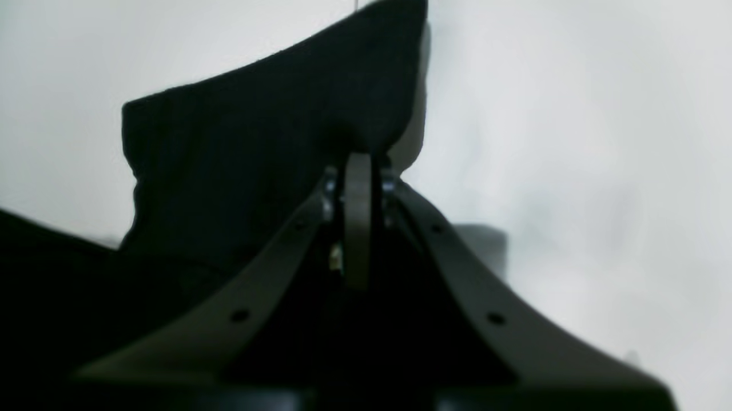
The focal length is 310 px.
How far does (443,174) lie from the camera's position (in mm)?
174

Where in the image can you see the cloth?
(257, 142)

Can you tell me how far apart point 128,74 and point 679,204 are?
1.074 ft

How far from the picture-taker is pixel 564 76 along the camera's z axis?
160 mm

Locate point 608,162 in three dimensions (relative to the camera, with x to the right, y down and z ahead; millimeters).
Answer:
(121, -22, 157)

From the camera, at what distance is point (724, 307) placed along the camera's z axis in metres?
0.147

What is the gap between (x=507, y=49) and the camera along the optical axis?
16.6 cm

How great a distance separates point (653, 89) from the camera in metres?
0.153

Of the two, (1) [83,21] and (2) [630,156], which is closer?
(2) [630,156]

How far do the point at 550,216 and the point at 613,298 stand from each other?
0.165ft

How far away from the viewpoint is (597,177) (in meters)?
0.158

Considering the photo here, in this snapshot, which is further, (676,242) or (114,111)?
(114,111)

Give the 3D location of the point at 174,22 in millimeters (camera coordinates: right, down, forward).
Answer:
(-124, -118, 200)

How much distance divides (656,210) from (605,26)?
0.096 m

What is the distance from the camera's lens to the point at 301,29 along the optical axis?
17.9 centimetres

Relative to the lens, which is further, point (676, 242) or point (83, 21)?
point (83, 21)

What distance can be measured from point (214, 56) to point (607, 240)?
0.799 ft

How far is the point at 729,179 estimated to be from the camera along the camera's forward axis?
14.7 centimetres
